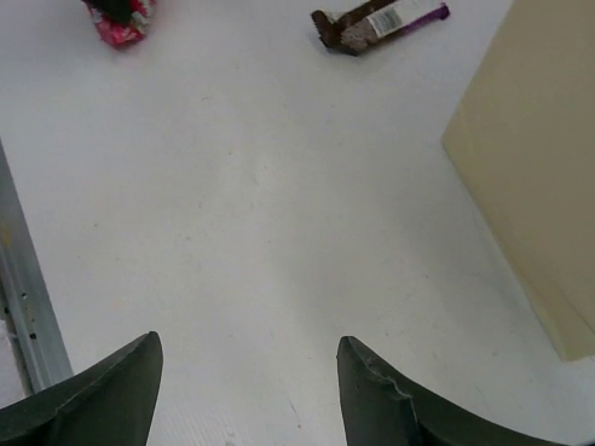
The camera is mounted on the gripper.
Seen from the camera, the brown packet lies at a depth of 42.6 cm.
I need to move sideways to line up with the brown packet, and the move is 10.5 cm right.
